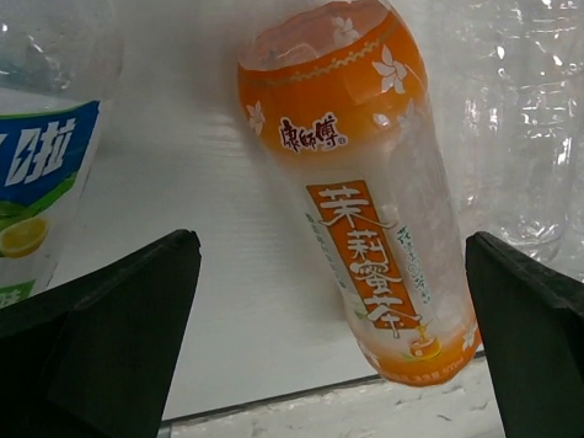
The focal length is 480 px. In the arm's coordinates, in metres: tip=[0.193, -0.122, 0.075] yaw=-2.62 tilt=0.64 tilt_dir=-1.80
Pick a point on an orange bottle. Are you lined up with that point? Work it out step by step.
Orange bottle: at (332, 79)
Spot straight below the gripper: (299, 201)
Error right in the image ≈ 0.006 m
Error up in the image ≈ 0.047 m
Image right, in the arm's axes = (cos(yaw), sin(yaw)) = (cos(-2.62), sin(-2.62)) = (-0.867, -0.498)
Image up, in the arm's axes = (-sin(yaw), cos(yaw)) = (0.498, -0.867)
Move = error right · image right + error up · image up = 0.006 · (-0.867, -0.498) + 0.047 · (0.498, -0.867) = (0.018, -0.044) m
Goal = tip + move = (0.193, -0.122) + (0.018, -0.044) = (0.211, -0.166) m
Distance to move = √(0.018² + (-0.044)²) = 0.048 m
Lined up (within 0.02 m)? 0.048 ≥ 0.02, so no
